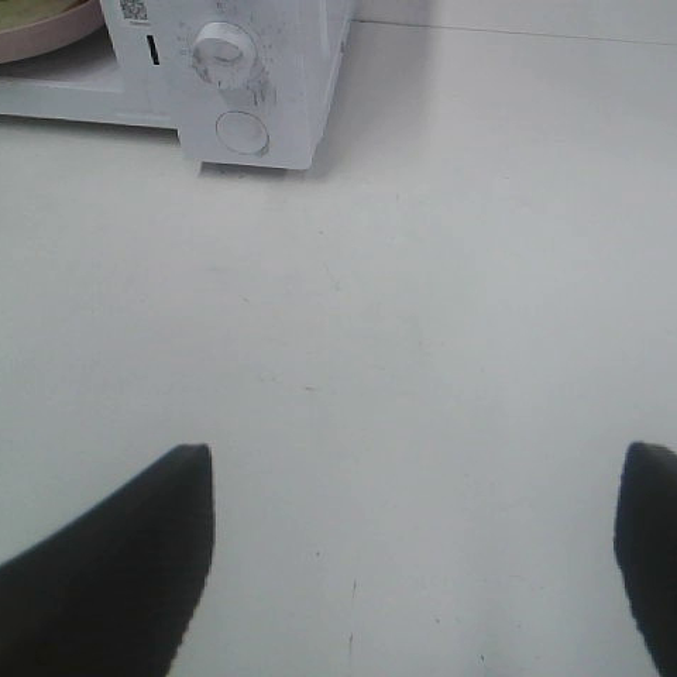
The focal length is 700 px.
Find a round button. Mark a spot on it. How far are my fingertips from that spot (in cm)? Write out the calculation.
Where the fingertips would meet: at (419, 494), depth ≈ 12.0 cm
Round button: at (241, 130), depth ≈ 49.2 cm
Forward = object depth − fingertip depth = 49.2 − 12.0 = 37.2 cm
Right of the fingertips ≈ -12.3 cm
Down from the fingertips ≈ -15.7 cm
Distance = √(forward² + right² + down²) = √(37.2² + (-12.3)² + (-15.7)²) = 42.2 cm
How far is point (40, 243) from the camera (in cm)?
47.9
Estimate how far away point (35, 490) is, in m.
0.369
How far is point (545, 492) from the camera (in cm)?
38.1
